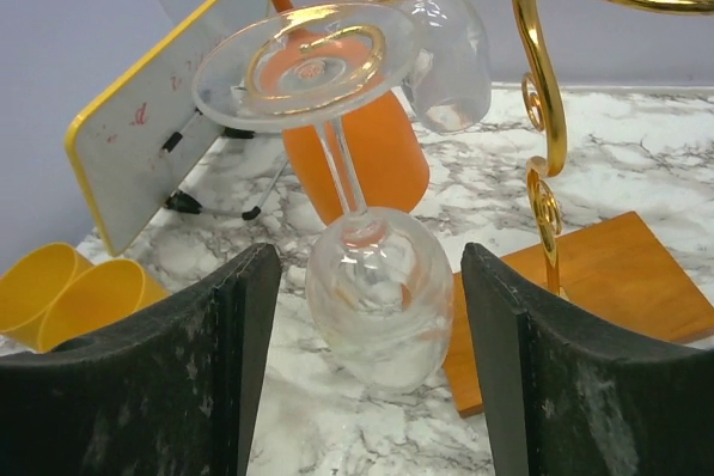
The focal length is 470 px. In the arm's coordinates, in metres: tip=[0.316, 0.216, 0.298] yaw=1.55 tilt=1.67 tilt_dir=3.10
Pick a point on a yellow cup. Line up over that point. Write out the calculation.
Yellow cup: pixel (32, 284)
Where the gripper would land: below the picture
Offset right in the picture: about -0.350 m
Offset up in the picture: about 0.142 m
Picture right, in the arm's axes = (cos(yaw), sin(yaw)) = (cos(1.55), sin(1.55)) = (0.021, 1.000)
Picture up, in the arm's axes = (-sin(yaw), cos(yaw)) = (-1.000, 0.021)
Move = offset right * picture right + offset up * picture up = -0.350 * (0.021, 1.000) + 0.142 * (-1.000, 0.021) = (-0.149, -0.347) m
Target = tip + move = (0.316, 0.216) + (-0.149, -0.347) = (0.167, -0.131) m
Distance to move = sqrt((-0.149)^2 + (-0.347)^2) = 0.378 m
Already lined up (within 0.02 m)? 0.378 >= 0.02, so no
